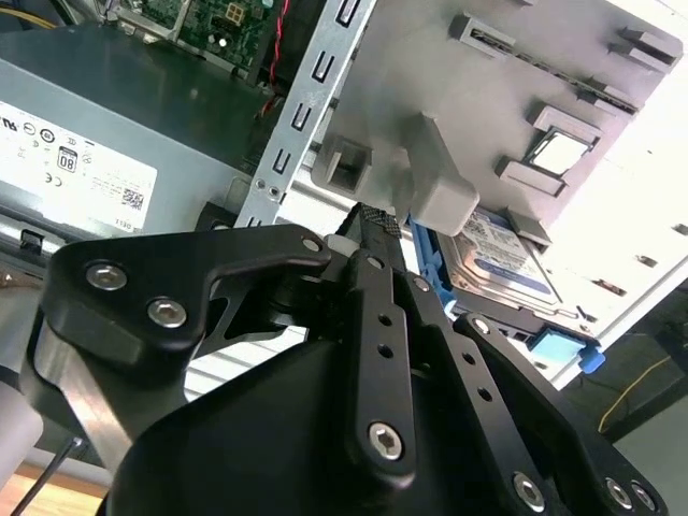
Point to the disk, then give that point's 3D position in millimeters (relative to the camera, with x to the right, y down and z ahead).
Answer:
(504, 259), at (114, 3, 299)

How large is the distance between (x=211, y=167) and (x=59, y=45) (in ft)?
0.359

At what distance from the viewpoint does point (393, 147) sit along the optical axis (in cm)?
35.2

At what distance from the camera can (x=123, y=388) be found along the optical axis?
68mm

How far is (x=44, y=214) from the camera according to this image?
0.224 metres

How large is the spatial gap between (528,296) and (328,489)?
0.236 meters

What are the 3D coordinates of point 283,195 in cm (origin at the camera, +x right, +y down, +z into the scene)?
(-2.7, -2.8, 19.8)

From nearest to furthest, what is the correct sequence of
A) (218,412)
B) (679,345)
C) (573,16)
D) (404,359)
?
(218,412) → (404,359) → (573,16) → (679,345)

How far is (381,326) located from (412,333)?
0.066 ft

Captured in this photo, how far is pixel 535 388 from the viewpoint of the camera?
0.324 feet

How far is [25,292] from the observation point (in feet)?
1.493

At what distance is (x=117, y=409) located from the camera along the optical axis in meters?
0.065

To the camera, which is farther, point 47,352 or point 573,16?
point 573,16

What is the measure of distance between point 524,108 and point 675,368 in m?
1.764

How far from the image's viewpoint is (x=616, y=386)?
5.420ft

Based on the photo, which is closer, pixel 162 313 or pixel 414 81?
pixel 162 313

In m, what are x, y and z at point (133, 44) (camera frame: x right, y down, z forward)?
(-0.134, -0.136, 0.272)

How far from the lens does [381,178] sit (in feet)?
1.202
